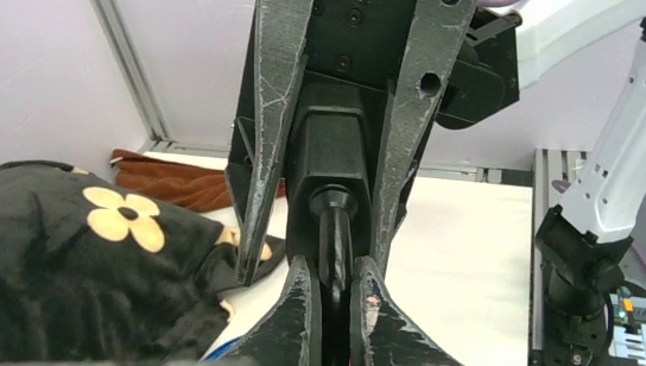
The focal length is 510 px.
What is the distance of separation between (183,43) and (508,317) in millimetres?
685

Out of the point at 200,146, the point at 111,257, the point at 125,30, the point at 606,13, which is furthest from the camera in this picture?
the point at 200,146

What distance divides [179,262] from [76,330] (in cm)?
15.5

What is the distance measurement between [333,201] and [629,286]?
0.62 meters

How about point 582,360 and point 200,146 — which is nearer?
point 582,360

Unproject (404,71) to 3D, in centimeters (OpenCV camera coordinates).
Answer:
(2.8, -3.8, 17.7)

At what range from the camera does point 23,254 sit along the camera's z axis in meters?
0.53

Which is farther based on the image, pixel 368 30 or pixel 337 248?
pixel 368 30

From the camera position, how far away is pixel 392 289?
666 millimetres

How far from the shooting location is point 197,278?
684mm

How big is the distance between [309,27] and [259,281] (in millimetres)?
555

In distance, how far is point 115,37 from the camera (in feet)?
3.02

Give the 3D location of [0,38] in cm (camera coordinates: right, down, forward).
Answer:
(-44.5, -19.9, 73.4)

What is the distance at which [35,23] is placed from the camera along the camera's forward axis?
78.2cm

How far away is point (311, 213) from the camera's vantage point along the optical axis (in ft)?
0.48

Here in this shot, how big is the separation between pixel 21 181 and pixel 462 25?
0.60 meters

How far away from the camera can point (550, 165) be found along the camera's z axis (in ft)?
2.62

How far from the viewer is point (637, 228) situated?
683 mm

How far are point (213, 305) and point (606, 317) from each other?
0.48m

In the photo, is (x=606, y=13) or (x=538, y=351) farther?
(x=538, y=351)

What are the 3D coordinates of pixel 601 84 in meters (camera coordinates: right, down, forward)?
(0.408, -0.143, 0.735)

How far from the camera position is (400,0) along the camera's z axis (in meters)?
0.19

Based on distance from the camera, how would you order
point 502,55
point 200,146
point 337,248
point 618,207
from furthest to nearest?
point 200,146
point 618,207
point 502,55
point 337,248
